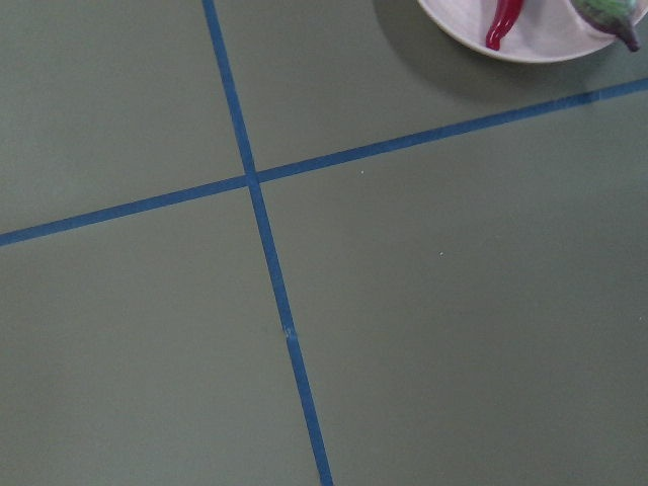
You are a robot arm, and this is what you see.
How far into the scene is the spot at pixel (492,60), counting from the camera?
a) 24.6cm
b) 9.2cm
c) 40.1cm
d) 15.1cm
=> c
Checking: how far is the spot at pixel (126,61) from my camera right now?
a) 40.8cm
b) 71.7cm
c) 125.8cm
=> a
Can you tell how far the spot at pixel (390,250) is from the camera?
a) 82.9cm
b) 39.5cm
=> b
How far from the camera would you say the spot at pixel (150,292) is?
a) 39.7cm
b) 24.5cm
c) 15.1cm
=> a
Range to the spot at pixel (571,187)?
a) 21.3cm
b) 39.5cm
c) 6.2cm
d) 11.5cm
=> b
